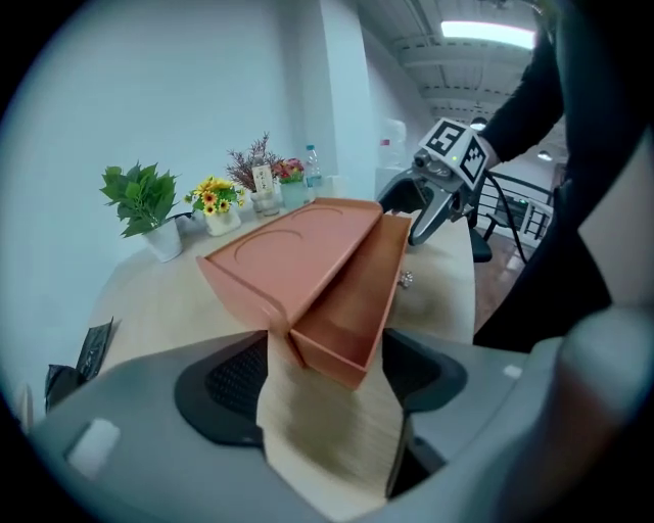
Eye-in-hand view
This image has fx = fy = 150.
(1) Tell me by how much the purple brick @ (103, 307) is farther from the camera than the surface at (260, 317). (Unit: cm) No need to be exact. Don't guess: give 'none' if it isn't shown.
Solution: none
(2) How far into the scene is the surface at (191, 218), counting from the camera? (Unit: cm) No need to be exact.
Solution: about 49 cm
(3) What's the depth of the surface at (227, 226) in this frame? (Unit: cm) No need to be exact.
Solution: about 42 cm
(4) Locate the small metal knob with one point. Don't guess: give 'none' if it isn't shown.
Solution: (406, 278)
